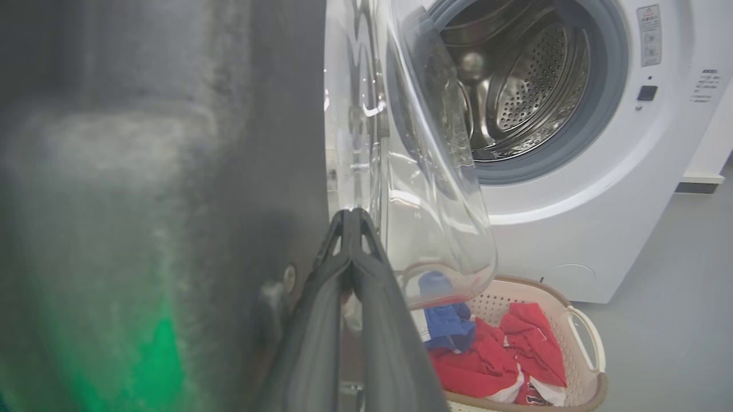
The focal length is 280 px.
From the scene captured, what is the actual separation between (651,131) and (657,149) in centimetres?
3.1

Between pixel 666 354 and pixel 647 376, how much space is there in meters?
0.08

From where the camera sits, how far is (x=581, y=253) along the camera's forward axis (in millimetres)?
553

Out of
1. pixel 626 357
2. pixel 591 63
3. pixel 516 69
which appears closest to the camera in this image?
pixel 591 63

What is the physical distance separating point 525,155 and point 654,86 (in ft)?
0.67

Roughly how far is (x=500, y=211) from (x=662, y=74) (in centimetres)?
31.9

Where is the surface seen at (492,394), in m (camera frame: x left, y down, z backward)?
(-0.193, 0.295, -0.410)

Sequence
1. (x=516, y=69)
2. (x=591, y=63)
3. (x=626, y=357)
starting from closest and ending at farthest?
1. (x=591, y=63)
2. (x=626, y=357)
3. (x=516, y=69)

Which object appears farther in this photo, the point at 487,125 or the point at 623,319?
the point at 487,125

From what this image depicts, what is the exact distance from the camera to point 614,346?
0.56 meters

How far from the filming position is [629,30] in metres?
0.37

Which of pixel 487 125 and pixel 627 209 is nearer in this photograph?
pixel 627 209

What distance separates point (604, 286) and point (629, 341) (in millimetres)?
121

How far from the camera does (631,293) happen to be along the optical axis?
660 millimetres

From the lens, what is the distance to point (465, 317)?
1.800ft

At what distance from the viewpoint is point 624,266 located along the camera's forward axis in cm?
55.0

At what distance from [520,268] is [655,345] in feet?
1.04

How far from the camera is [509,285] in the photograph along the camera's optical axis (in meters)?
0.55

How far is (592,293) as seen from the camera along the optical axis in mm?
605

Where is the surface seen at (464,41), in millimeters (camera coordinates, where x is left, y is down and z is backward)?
(-265, -416, -731)

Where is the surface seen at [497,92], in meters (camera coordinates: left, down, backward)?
(-0.369, -0.294, -0.767)

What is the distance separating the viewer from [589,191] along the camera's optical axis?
493mm

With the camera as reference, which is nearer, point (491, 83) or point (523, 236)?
point (523, 236)
